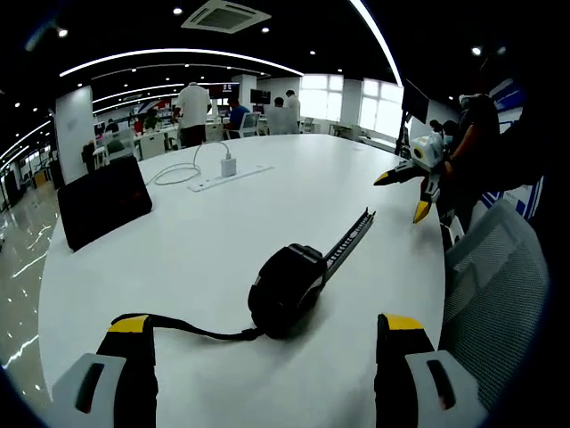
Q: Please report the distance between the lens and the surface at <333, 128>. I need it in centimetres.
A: ~467.0 centimetres.
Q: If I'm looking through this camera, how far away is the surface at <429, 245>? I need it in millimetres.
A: ~322 millimetres.
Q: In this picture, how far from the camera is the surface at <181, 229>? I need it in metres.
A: ~0.320 metres.
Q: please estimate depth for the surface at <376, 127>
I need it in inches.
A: ~172.7 inches.
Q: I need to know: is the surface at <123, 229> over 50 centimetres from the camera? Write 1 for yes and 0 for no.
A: 0
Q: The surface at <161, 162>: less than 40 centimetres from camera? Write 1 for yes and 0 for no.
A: 0
